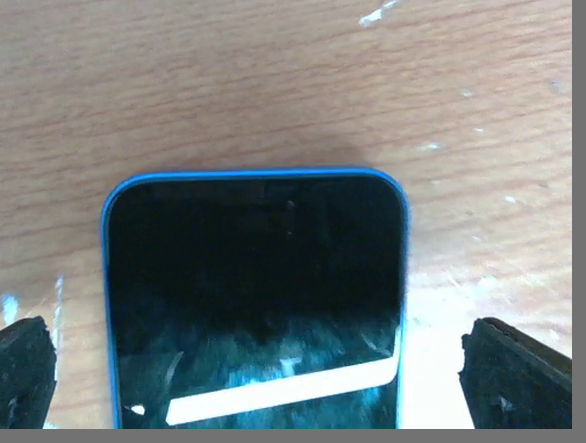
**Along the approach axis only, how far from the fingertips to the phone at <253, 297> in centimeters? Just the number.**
2

